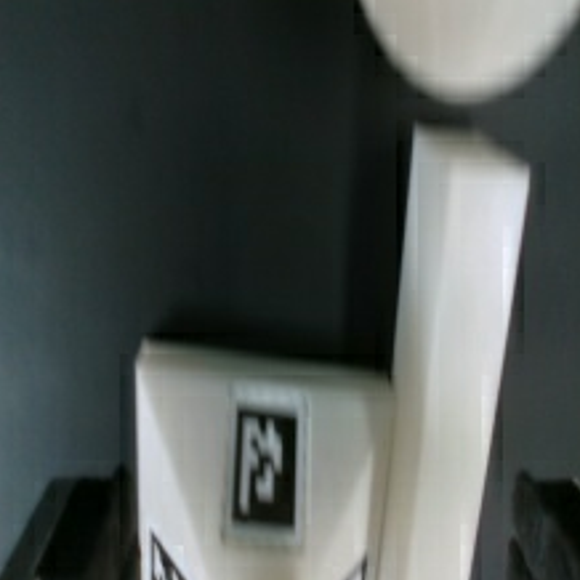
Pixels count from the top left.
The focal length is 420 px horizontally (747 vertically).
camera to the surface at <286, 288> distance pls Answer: about 0.143 m
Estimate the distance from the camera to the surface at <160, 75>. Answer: about 0.127 m
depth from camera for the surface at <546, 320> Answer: about 0.149 m
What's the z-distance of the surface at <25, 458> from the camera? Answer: about 0.153 m
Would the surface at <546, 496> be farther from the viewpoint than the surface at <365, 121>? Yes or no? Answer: no
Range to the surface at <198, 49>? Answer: about 0.126 m
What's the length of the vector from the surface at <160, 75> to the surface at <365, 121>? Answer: about 0.063 m
